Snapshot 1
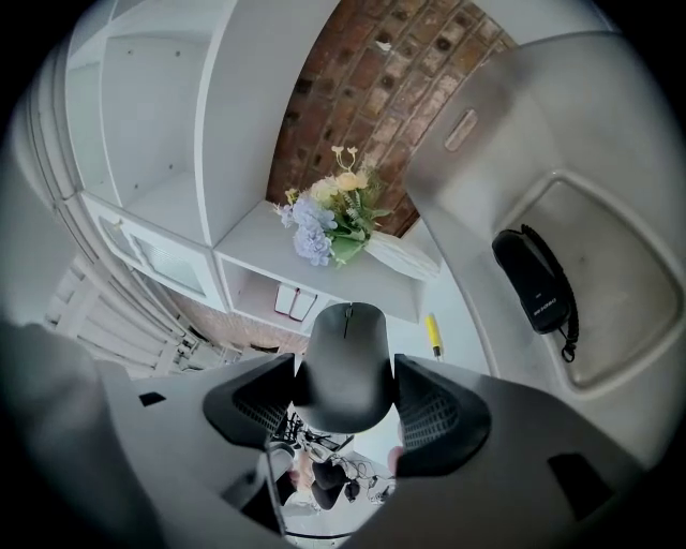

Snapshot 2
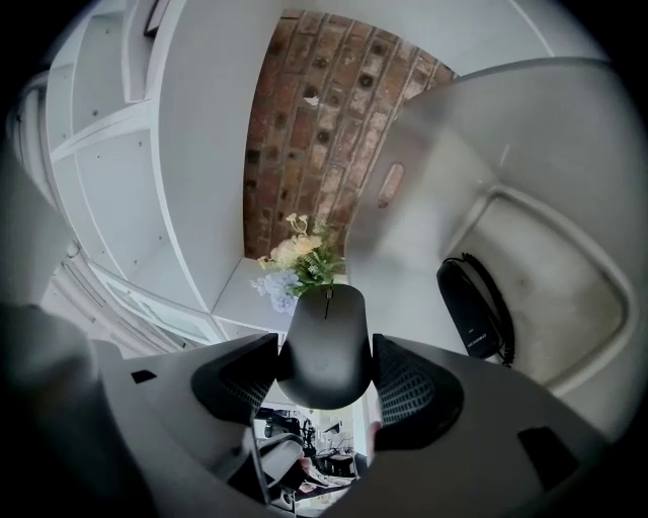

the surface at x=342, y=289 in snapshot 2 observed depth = 0.110 meters
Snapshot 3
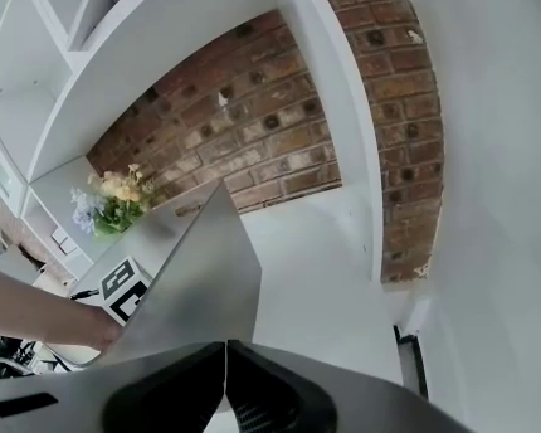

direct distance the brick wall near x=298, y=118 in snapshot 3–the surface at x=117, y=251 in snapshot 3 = 0.524 meters
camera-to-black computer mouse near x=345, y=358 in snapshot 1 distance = 0.081 meters
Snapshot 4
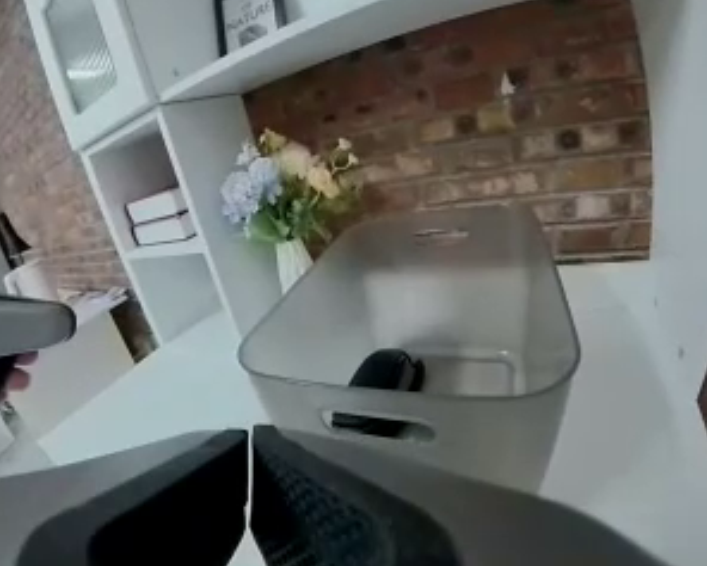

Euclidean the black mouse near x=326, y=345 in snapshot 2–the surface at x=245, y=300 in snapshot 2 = 0.377 meters
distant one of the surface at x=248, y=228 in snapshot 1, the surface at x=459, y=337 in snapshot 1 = the surface at x=248, y=228 in snapshot 1
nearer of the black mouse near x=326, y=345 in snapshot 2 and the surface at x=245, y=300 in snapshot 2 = the black mouse near x=326, y=345 in snapshot 2
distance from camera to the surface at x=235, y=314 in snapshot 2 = 0.345 meters
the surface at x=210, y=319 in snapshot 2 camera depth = 0.321 meters
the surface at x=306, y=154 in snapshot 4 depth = 0.596 meters
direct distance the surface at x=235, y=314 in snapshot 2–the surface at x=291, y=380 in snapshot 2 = 0.354 meters
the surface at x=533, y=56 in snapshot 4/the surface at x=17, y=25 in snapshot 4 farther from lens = the surface at x=17, y=25 in snapshot 4
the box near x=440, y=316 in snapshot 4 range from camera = 0.600 meters
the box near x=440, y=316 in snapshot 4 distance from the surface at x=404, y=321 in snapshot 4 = 0.061 meters
